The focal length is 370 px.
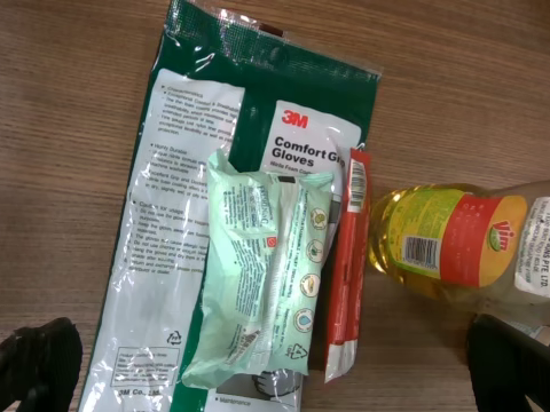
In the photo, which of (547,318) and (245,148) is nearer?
(547,318)

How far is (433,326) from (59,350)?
25.4cm

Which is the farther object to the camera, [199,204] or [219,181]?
[199,204]

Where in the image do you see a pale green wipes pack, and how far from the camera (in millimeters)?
(264, 275), 191 millimeters

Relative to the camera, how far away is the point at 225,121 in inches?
8.51

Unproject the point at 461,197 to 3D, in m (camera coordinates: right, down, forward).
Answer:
(0.093, -0.004, 0.185)

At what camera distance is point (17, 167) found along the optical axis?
0.672 feet

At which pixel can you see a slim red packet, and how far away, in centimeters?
[344,275], 23.0 centimeters

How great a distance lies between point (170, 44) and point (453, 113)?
0.20 metres

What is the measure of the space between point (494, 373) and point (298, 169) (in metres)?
0.16

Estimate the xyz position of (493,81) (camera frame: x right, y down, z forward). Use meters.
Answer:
(0.165, -0.094, 0.278)

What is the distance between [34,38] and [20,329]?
163 millimetres

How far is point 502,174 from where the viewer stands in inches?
11.04

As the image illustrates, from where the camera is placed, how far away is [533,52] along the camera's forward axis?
0.29m

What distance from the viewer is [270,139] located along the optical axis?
0.22m

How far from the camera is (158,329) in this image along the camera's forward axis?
0.21m

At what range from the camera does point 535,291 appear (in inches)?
5.73

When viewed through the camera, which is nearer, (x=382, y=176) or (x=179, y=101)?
(x=179, y=101)

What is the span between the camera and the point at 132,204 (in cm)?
20.5
